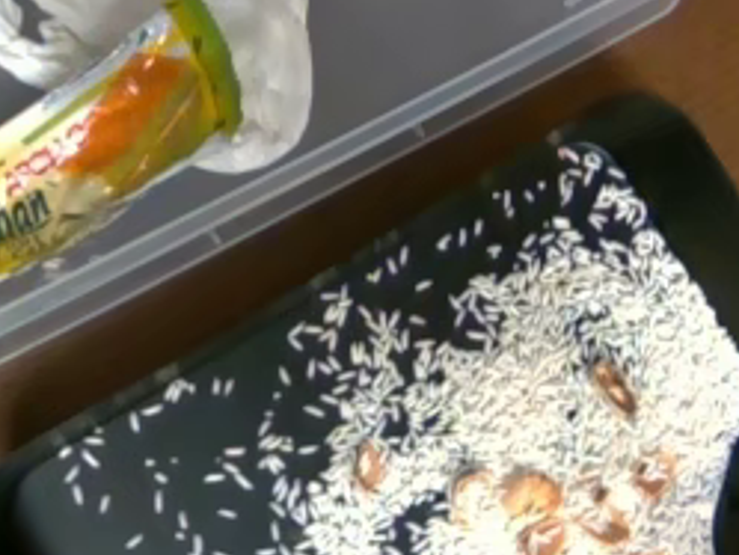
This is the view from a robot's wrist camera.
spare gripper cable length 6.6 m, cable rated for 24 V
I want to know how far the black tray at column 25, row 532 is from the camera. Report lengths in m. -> approx. 0.314 meters
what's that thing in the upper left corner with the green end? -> It's a shiny yellow and orange snack packet.
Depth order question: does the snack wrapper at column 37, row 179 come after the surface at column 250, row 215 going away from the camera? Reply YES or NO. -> NO
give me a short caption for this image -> Rice-like grains in a black tray beside a plastic bin
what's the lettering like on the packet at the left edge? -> It has red capital letters reading roughly "APOLLO", with larger dark letters below.
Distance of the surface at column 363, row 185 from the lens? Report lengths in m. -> approx. 0.354 meters
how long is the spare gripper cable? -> 6.6 m
